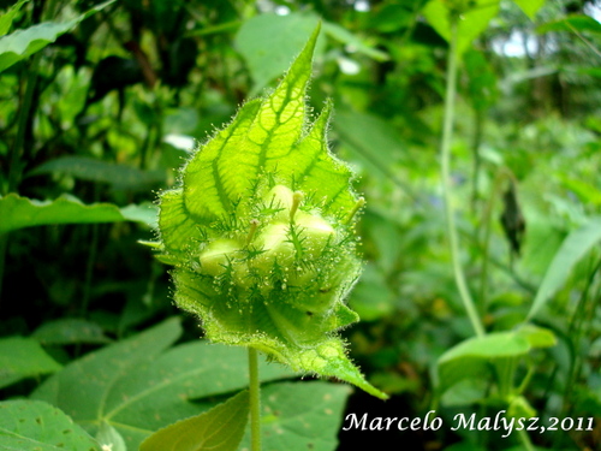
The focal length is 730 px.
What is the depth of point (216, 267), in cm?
20.6
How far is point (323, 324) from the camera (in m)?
0.211
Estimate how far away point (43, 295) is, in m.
0.332
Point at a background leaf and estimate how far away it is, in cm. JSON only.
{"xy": [487, 354], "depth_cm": 26.9}
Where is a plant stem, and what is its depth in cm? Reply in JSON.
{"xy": [447, 181], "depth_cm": 36.2}
